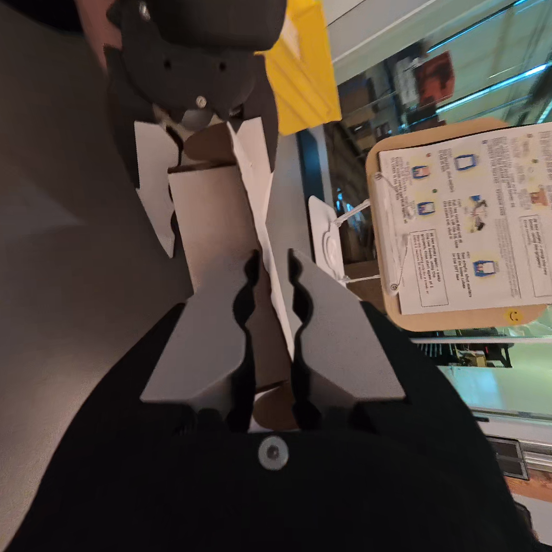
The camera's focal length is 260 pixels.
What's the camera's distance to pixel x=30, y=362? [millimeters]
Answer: It's 148 mm away.
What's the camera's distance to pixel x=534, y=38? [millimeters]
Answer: It's 3340 mm away.
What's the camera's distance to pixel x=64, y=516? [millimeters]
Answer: It's 46 mm away.
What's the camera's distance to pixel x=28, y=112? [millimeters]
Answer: It's 163 mm away.
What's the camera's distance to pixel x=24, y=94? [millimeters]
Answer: It's 162 mm away.
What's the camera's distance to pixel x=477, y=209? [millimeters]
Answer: It's 412 mm away.
